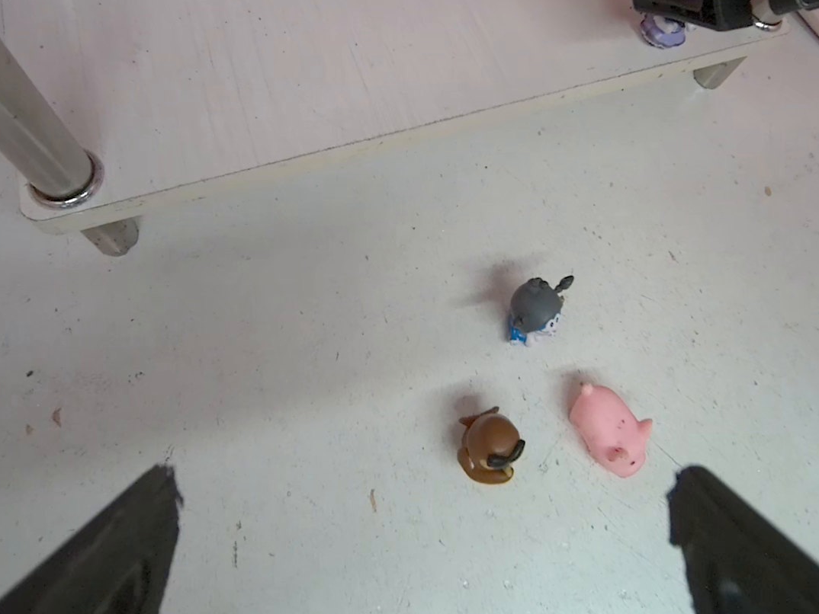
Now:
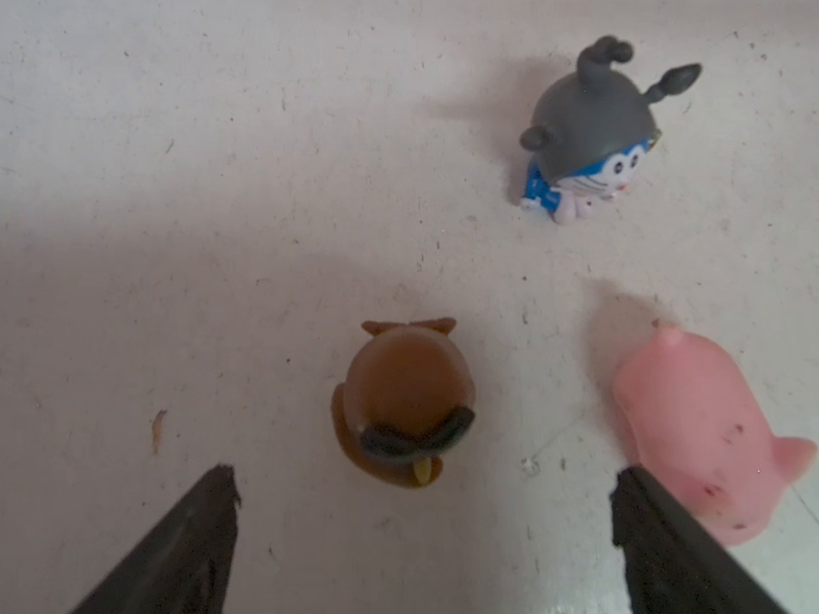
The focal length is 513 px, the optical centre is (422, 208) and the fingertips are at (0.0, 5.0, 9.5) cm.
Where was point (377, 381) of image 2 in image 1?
[484, 439]
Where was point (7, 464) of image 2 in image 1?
[307, 537]
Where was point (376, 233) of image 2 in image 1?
[446, 373]
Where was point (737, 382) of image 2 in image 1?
[619, 402]
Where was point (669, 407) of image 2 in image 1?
[593, 421]
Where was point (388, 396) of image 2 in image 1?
[492, 442]
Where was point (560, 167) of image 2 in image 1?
[527, 329]
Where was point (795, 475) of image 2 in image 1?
[651, 436]
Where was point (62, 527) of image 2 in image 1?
[343, 559]
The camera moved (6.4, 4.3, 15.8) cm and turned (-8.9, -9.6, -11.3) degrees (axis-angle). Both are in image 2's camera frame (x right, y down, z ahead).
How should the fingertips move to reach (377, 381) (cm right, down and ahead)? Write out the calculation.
Match in image 1: (484, 439)
Lens distortion: small
With the camera's turn undone = (484, 439) rotated by (8.9, 9.6, 11.3) degrees = (529, 369)
Disparity in x = 529 - 377 = 152 px
Pixels from centre = 529 - 422 = 107 px
Depth = (focal length · move right - pixels from centre · move ahead) / disparity = (513 · 6.4 - 107 · 15.8) / 152 = (3283.2 - 1690.6) / 152 = 1592.6 / 152 = 10.5 cm
Right of the camera ≈ -0.9 cm
Down from the camera ≈ 3.3 cm
Offset = (right, down, depth) - fingertips = (-0.9, 3.3, 10.5) - (0.0, 5.0, 9.5) = (-0.9, -1.7, 1.0) cm
Would the fingertips close on that exact spot? no
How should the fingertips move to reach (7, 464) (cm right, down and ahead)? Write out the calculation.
Match in image 1: (307, 537)
Lens distortion: small
With the camera's turn undone = (307, 537) rotated by (8.9, 9.6, 11.3) degrees = (352, 409)
Disparity in x = 352 - 7 = 345 px
Pixels from centre = 352 - 422 = -70 px
Depth = (focal length · move right - pixels from centre · move ahead) / disparity = (513 · 6.4 - (-70) · 15.8) / 345 = (3283.2 - (-1106)) / 345 = 4389.2 / 345 = 12.7 cm
Right of the camera ≈ -10.3 cm
Down from the camera ≈ 6.0 cm
Offset = (right, down, depth) - fingertips = (-10.3, 6.0, 12.7) - (0.0, 5.0, 9.5) = (-10.3, 1.0, 3.2) cm
Would the fingertips close on that exact spot? no
